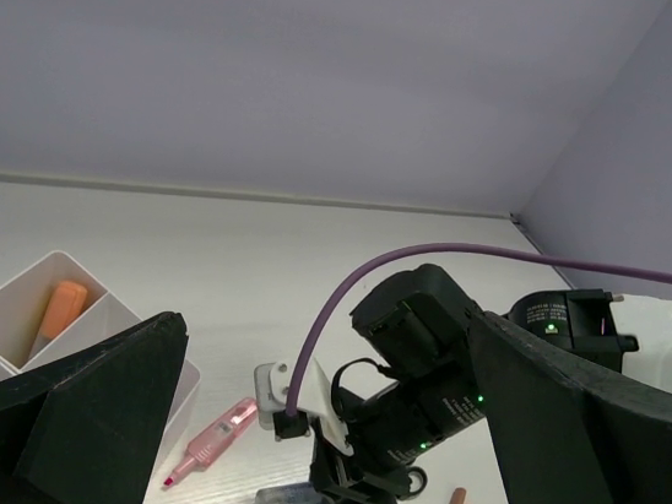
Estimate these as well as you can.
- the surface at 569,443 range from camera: 8.3 cm
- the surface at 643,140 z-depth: 84.4 cm
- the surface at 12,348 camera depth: 36.6 cm
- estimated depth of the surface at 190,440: 43.8 cm
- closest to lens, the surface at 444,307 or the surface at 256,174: the surface at 444,307
